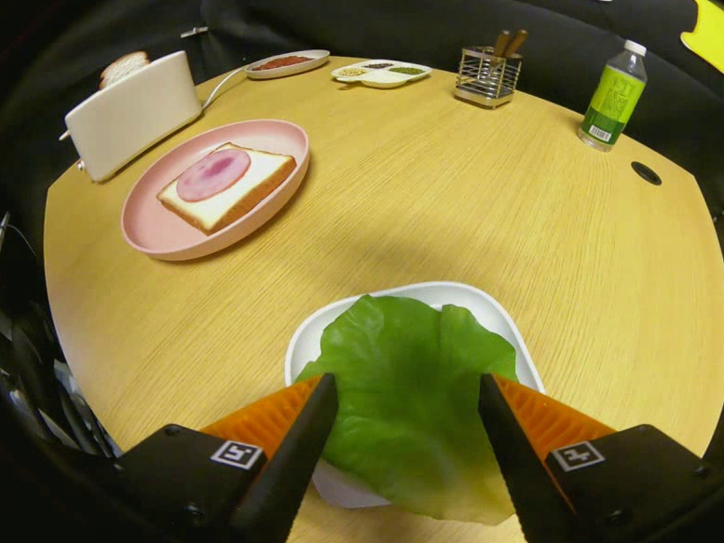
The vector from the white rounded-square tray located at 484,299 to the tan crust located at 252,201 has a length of 188 millimetres.
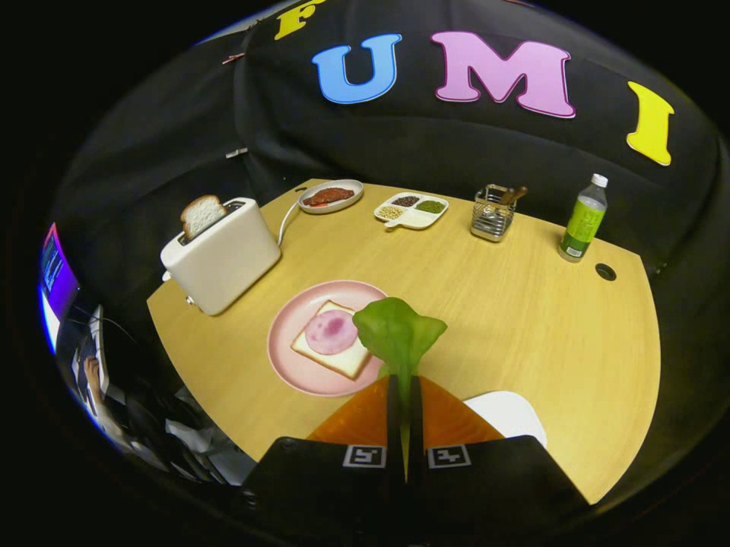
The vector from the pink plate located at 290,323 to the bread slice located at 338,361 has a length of 112 millimetres.
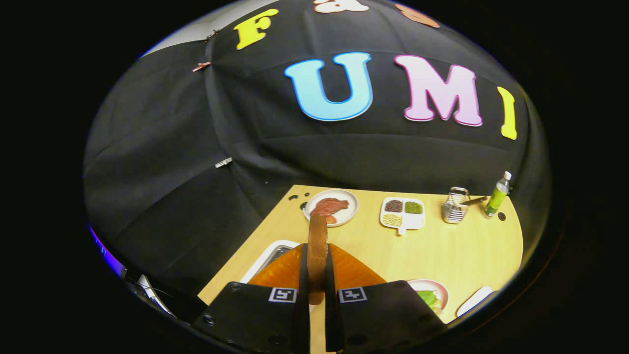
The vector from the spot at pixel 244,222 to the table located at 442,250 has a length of 973 millimetres.
